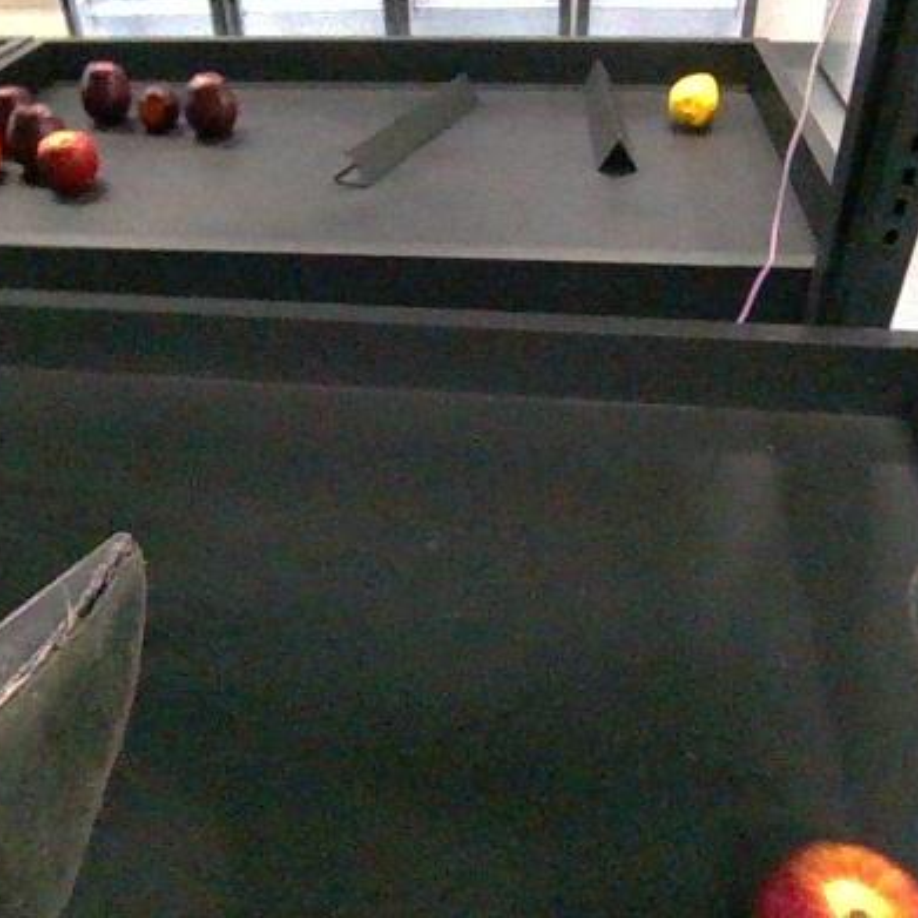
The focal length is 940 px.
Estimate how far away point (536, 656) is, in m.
0.583
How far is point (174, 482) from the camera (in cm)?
72.1
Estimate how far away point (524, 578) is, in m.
0.636
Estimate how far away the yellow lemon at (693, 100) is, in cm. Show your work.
Actual span ≈ 8.0 cm
Edges: (693, 73), (693, 132)
Span in pixels = 132 - 73 = 59 px
Depth = focal length · actual span / span in pixels = 940 · 8.0 / 59 = 127.5 cm
